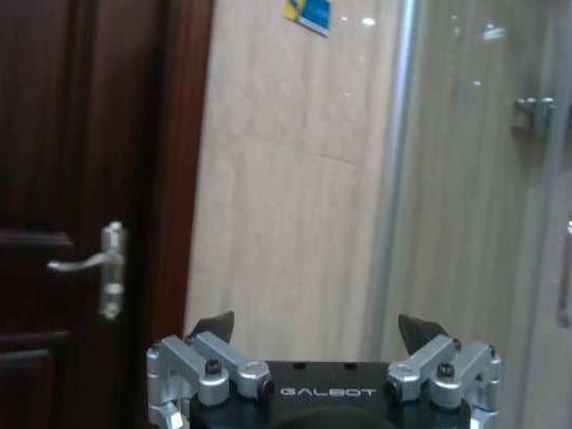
Given 2 metres, is the point at x=365, y=86 nearer the camera than that? Write 1 for yes and 0 for no.
1
Quick one: the point at x=124, y=209 or the point at x=420, y=98, which is farther out from the camera?
point at x=420, y=98
Give me the range from the camera to the point at x=543, y=43. Answer in m. Number only.
0.647
Does the point at x=256, y=98 sit beyond the 0.29 metres mark from the camera? Write 1 for yes and 0 for no.
1
How far would I have to move to get from the point at x=543, y=43 to the point at x=457, y=301 in a straight line in m? Number only.
0.423
Looking at this photo, what's the depth of the point at x=283, y=254 in m? Number only.
0.782
Quick one: depth of the point at x=457, y=301 in m? Number only.
0.741
